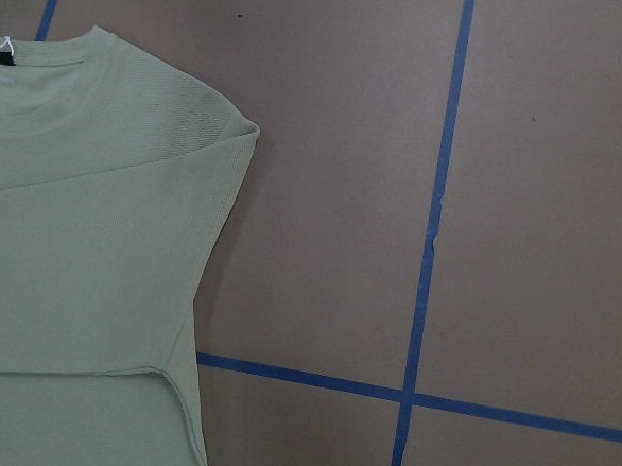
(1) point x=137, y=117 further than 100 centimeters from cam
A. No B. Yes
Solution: A.
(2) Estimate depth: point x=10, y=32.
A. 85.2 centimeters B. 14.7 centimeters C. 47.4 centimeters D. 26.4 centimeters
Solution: C.
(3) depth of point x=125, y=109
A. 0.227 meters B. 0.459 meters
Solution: B.
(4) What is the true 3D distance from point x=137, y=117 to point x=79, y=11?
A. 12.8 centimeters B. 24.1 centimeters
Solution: A.
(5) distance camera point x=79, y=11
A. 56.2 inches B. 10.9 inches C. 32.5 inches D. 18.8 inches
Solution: D.
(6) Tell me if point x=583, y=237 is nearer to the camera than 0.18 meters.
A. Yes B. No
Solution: B.
